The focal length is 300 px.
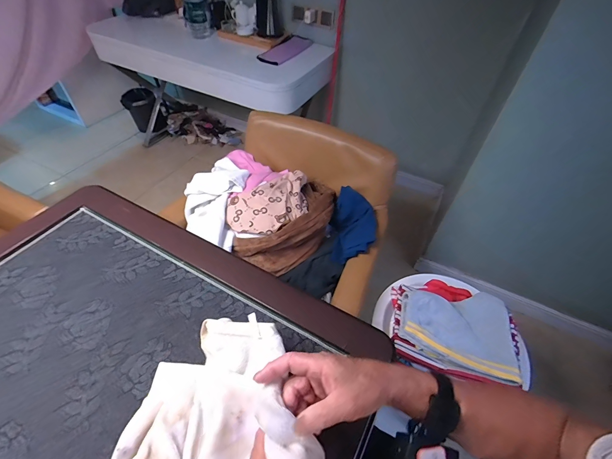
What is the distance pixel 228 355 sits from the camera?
54.5cm

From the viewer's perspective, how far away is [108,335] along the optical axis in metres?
0.610

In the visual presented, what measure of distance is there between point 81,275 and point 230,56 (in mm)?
1463

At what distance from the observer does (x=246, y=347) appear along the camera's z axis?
549 mm

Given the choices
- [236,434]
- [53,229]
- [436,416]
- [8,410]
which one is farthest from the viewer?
[53,229]

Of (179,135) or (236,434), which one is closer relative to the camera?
(236,434)

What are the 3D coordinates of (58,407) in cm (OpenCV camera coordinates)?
(-42.9, 30.7, 52.6)

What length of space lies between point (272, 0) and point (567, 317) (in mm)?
2230

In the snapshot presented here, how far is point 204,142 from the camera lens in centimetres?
243.2

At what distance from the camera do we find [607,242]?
1.075 meters

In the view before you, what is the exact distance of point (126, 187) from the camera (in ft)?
6.195

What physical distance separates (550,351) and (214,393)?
1872 millimetres

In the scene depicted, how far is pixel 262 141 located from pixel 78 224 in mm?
661

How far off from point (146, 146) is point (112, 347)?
213.9 centimetres

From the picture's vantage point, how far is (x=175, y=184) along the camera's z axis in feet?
6.446

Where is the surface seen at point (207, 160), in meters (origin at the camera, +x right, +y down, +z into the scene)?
(-0.779, -0.549, 2.406)

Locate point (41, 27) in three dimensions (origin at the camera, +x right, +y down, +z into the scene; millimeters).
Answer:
(-1547, -1183, 1780)

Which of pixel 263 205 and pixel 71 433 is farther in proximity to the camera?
pixel 263 205

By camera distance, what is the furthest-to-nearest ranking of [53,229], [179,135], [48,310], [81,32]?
1. [179,135]
2. [81,32]
3. [53,229]
4. [48,310]

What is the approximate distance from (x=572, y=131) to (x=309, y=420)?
2.677 feet

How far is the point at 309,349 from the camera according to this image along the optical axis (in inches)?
23.93

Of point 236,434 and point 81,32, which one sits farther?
point 81,32

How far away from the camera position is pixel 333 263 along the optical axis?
3.070 feet
